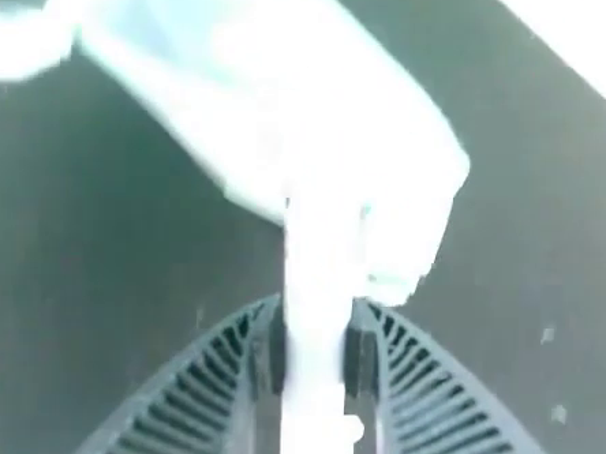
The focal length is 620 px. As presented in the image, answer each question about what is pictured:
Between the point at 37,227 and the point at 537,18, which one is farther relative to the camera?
the point at 537,18

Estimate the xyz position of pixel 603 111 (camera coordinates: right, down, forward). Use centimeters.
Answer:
(22.0, -8.5, 44.1)

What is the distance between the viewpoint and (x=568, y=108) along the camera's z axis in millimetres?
438

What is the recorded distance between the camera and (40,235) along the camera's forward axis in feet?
1.119

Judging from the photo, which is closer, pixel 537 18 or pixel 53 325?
pixel 53 325

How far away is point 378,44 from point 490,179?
122mm

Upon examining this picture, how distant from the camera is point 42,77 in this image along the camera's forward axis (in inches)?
14.78

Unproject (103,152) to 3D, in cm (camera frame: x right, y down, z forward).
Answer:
(-11.5, -4.4, 36.5)

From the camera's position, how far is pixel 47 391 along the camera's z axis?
0.321 meters

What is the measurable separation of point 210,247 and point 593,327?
24.3 cm

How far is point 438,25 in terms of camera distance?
0.444 metres

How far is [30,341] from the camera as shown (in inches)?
12.79

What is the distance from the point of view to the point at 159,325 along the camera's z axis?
341 mm

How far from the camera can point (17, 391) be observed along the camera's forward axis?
318 millimetres

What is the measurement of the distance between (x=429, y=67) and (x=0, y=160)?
0.909 feet

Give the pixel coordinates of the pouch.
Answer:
(275, 96)

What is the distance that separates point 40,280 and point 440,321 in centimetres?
22.3
